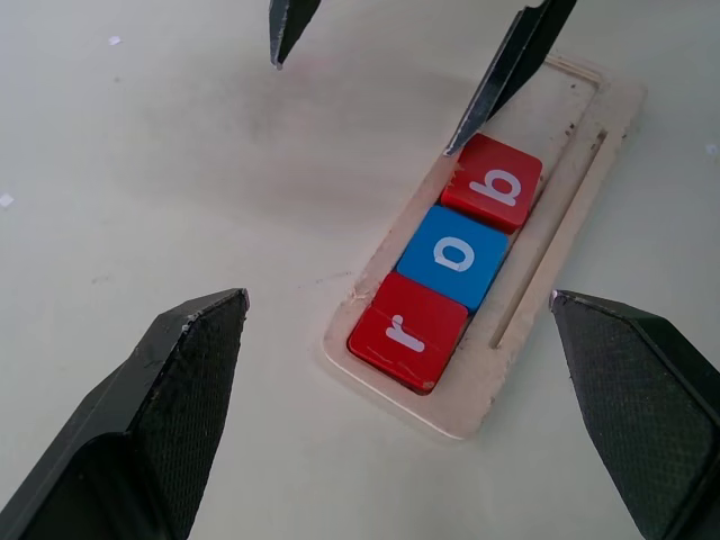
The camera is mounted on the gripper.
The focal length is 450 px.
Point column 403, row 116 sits 19.6 cm from the camera.
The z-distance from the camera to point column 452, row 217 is 16.5 cm.
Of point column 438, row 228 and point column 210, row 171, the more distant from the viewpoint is point column 210, row 171.
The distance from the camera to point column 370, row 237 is 17.5 cm.
